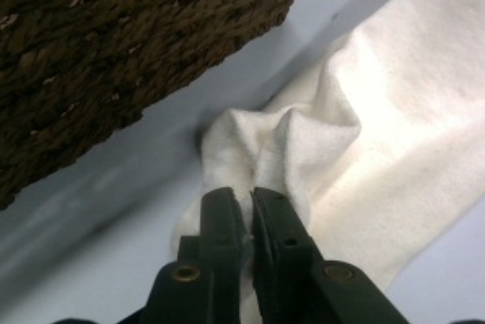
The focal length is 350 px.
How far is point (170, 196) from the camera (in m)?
0.128
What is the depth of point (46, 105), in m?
0.098
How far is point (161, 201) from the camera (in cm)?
12.7
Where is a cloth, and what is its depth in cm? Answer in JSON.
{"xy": [412, 118], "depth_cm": 11.7}
